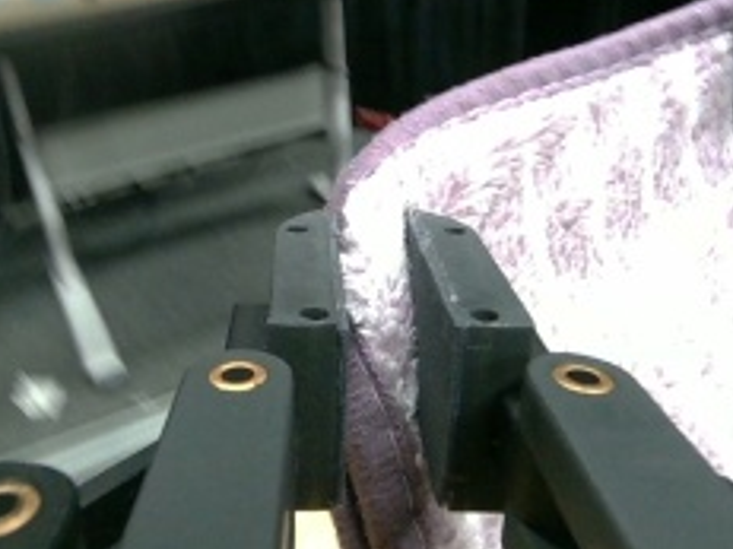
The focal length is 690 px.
Need the closer of pixel (525, 30) and pixel (636, 185) to the camera.
Answer: pixel (636, 185)
Note to self: check how much farther pixel (128, 125) is from the camera than pixel (534, 122). Report lengths in mm. Just the number.
Answer: 1364
Now determine: pixel (382, 306) or the towel near (645, 245), which is farther from the camera?
Answer: towel near (645, 245)
I need to know: is pixel (591, 414) nearer the camera than pixel (385, 55) is? True or false?
Answer: true
Find the real distance, not the image one, between the towel near (645, 245) and pixel (128, 125). Report lengths in mm. Just the number.
Answer: 1514
Kindly provide the distance between pixel (636, 185) and pixel (382, 306). Report lengths in mm. Just the number.
Answer: 71
How much distance lies between pixel (591, 414) and pixel (385, 55), point to point, in mm? Just the number.
Answer: 2312
